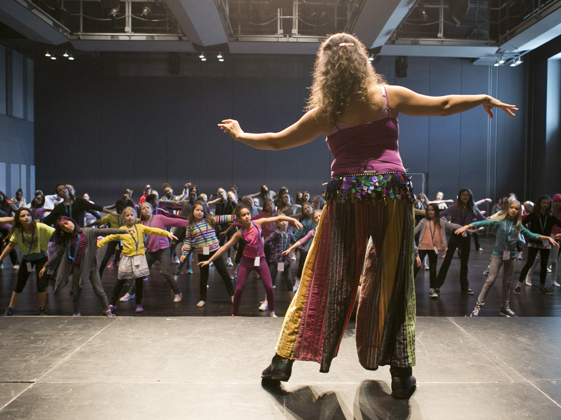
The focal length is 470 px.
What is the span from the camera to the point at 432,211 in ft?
23.3

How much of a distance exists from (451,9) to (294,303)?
1202 cm

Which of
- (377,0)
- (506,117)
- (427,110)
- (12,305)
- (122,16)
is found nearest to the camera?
(427,110)

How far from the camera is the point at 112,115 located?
1716 centimetres

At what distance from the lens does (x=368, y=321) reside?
203cm

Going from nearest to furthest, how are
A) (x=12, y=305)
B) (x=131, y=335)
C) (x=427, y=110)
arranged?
1. (x=427, y=110)
2. (x=131, y=335)
3. (x=12, y=305)

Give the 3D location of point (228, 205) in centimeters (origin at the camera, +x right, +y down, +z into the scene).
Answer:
(-105, -9, 953)

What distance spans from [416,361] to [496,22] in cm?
1387

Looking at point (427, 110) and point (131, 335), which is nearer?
point (427, 110)

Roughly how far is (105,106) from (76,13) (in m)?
4.18

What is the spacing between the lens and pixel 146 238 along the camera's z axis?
6866mm

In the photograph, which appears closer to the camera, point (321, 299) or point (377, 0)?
point (321, 299)

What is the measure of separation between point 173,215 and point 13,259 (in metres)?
3.72

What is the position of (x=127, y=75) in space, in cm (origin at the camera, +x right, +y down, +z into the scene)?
(-557, -490, 1709)

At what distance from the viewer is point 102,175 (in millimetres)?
17170

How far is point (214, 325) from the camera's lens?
9.74 feet

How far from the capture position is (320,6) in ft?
44.1

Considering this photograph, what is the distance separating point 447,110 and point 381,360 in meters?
1.09

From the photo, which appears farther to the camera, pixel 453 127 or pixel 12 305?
pixel 453 127

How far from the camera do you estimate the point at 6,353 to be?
2.50m

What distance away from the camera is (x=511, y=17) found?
503 inches

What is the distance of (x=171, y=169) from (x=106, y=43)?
4.95 meters

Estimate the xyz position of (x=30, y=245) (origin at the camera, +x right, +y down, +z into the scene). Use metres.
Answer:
(-3.01, 0.43, 5.72)
